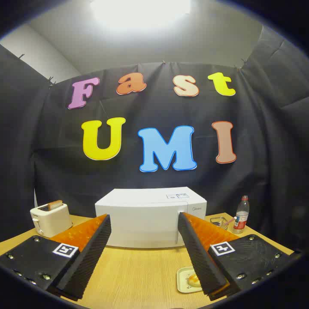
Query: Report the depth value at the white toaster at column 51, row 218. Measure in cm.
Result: 42.9
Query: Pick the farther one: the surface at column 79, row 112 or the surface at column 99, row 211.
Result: surface at column 79, row 112
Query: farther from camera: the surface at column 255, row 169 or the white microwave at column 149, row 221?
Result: surface at column 255, row 169
